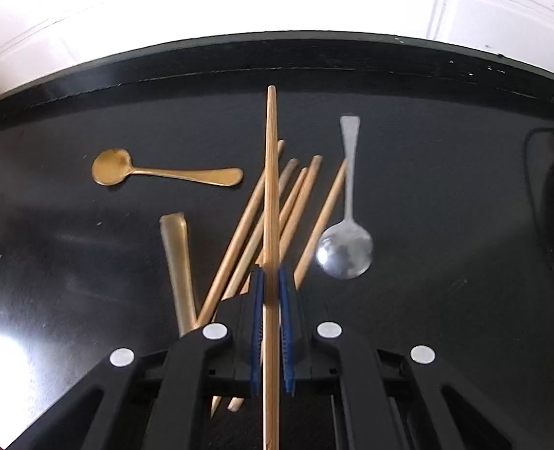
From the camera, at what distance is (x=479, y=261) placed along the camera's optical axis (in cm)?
23.1

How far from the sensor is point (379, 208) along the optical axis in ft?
0.85

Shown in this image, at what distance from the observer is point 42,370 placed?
20.7cm

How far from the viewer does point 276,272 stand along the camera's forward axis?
0.12m

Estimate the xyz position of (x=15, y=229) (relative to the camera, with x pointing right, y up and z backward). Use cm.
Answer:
(-33.6, -1.3, -27.3)

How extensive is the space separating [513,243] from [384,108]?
0.671 feet

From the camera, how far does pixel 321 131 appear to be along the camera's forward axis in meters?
0.29

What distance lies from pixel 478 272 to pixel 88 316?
1.204ft

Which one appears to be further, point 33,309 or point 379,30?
point 379,30

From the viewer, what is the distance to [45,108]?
1.175 ft

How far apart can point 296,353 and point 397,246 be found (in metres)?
0.20

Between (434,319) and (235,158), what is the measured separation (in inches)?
9.31

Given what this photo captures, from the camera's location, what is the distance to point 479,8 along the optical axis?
0.22 metres

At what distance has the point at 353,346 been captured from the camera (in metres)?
0.08

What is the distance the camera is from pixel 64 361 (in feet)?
0.70

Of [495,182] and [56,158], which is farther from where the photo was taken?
[56,158]

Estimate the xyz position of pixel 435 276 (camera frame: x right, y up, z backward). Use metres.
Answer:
(0.138, -0.047, -0.231)

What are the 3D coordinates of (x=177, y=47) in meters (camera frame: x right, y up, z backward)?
(-0.121, 0.215, -0.302)

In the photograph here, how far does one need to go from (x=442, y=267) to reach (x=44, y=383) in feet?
1.32

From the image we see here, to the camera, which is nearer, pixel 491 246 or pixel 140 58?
pixel 491 246

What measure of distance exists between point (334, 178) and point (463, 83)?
0.25 metres
